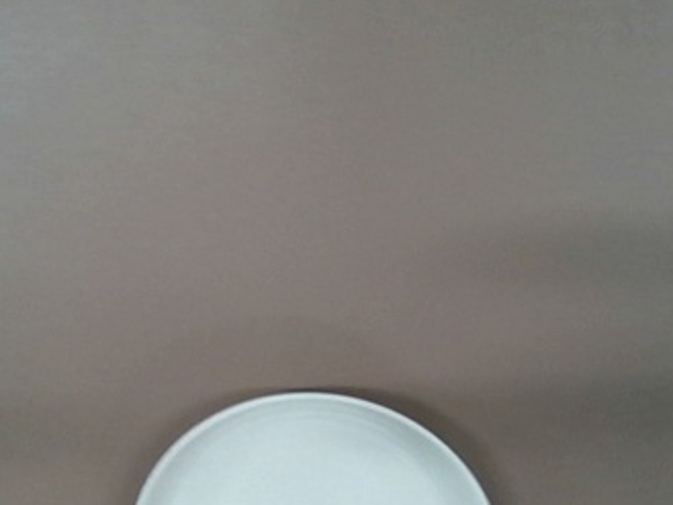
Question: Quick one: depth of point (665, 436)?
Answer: Somewhere near 16.6 inches.

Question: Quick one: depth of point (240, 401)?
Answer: That's 16.7 inches.

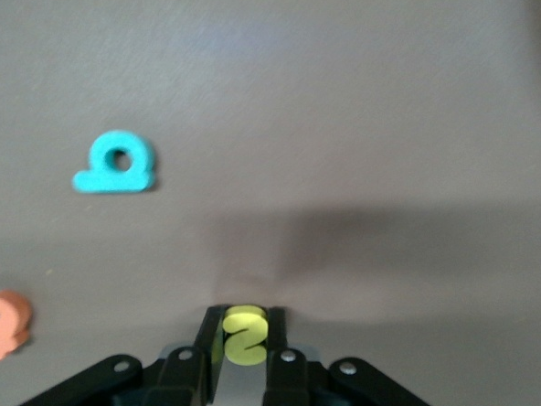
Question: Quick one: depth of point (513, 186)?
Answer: Somewhere near 5.8 inches.

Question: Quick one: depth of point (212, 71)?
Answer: That's 5.8 inches.

